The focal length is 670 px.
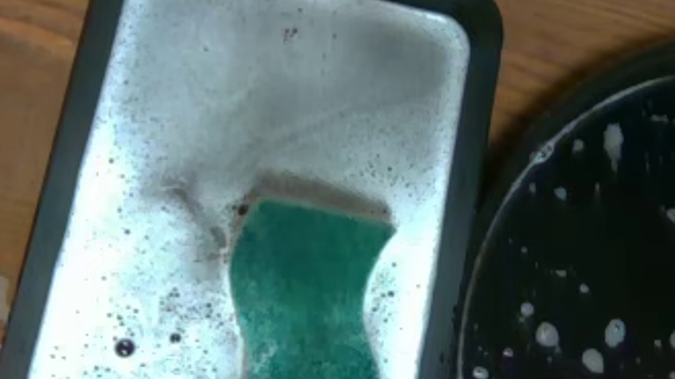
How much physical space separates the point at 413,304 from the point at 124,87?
6.79 inches

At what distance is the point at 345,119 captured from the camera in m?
0.33

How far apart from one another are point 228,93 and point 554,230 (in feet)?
0.58

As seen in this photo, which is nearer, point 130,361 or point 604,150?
point 130,361

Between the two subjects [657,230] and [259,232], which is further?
[657,230]

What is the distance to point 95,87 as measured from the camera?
1.014ft

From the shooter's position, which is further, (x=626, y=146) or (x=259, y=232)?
(x=626, y=146)

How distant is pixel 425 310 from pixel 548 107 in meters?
0.13

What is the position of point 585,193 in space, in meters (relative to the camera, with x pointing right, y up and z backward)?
(0.128, -0.002, -0.349)

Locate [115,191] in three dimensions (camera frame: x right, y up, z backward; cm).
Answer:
(-10.3, -0.1, -30.7)

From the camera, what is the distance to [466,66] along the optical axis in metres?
0.34

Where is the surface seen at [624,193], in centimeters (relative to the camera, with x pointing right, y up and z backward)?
(15.0, -0.3, -35.3)

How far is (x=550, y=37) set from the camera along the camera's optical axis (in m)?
0.37

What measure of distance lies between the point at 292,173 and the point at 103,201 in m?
0.09

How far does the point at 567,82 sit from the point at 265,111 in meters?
0.17

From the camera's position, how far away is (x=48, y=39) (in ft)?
1.07

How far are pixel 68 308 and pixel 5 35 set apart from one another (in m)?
0.14

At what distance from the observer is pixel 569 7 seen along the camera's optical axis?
37.5 centimetres

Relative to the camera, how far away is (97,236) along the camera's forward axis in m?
0.30

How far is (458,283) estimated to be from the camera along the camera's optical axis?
1.028 ft

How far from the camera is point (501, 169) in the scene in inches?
13.45
